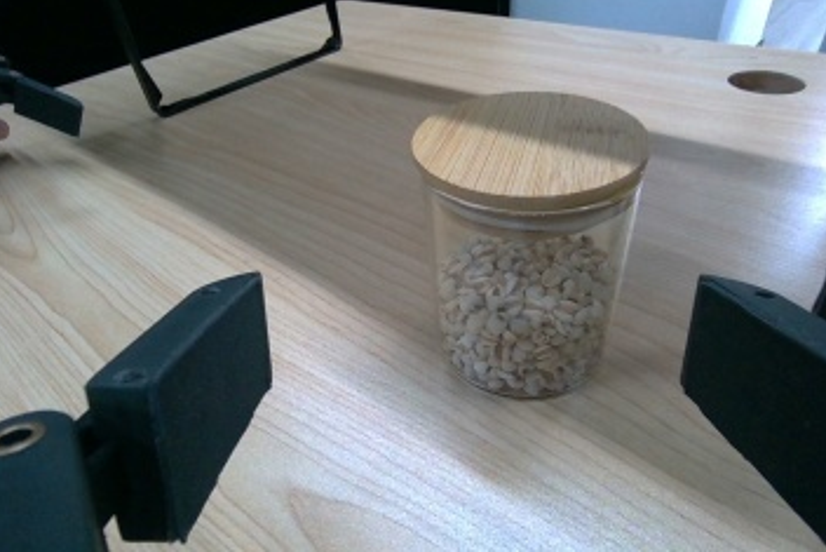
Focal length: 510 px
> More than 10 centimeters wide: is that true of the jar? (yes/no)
no
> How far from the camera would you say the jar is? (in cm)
I'd say 13.5 centimeters.
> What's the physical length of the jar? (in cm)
About 10.1 centimeters.
